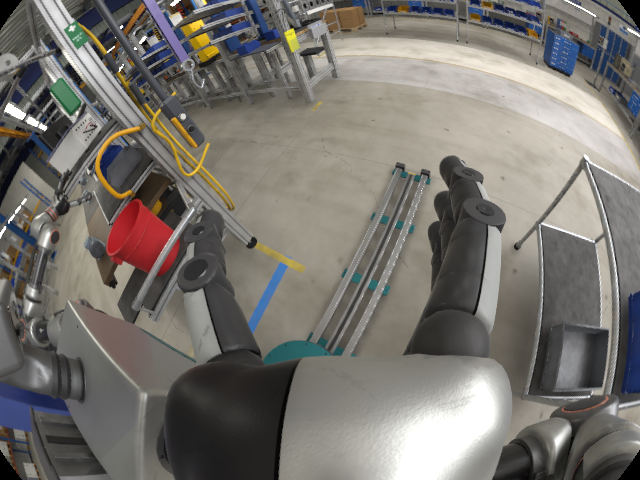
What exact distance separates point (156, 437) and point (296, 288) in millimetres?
1312

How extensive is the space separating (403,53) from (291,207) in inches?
137.44

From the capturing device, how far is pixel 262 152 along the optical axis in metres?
2.213

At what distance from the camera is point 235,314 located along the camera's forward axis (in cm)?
7.7

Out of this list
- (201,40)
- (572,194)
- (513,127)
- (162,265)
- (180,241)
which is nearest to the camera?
(162,265)

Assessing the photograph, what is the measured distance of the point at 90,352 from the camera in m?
0.162

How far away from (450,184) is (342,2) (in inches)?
408.43

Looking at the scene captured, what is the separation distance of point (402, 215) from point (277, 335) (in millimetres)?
1113

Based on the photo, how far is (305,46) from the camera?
414.1 cm

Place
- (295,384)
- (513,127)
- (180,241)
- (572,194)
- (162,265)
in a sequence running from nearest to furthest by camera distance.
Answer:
(295,384) → (162,265) → (180,241) → (572,194) → (513,127)

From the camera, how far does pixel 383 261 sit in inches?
53.54

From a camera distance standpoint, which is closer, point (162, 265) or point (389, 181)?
point (162, 265)

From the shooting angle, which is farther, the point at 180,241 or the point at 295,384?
the point at 180,241

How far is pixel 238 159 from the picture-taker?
2.281 metres

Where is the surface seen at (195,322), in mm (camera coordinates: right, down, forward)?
(-44, 29, 70)

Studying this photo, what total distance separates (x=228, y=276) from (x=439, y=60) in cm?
410.3

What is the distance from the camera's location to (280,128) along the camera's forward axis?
2355 mm

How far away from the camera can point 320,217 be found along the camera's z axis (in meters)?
1.632

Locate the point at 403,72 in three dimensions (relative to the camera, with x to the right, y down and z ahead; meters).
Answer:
(1.146, -2.299, 2.439)

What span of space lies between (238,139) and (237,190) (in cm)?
92.4

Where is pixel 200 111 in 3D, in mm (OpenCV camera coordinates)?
(-2342, -2518, 3614)

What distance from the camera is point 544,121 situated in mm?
1499

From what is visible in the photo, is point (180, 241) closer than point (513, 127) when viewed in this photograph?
Yes
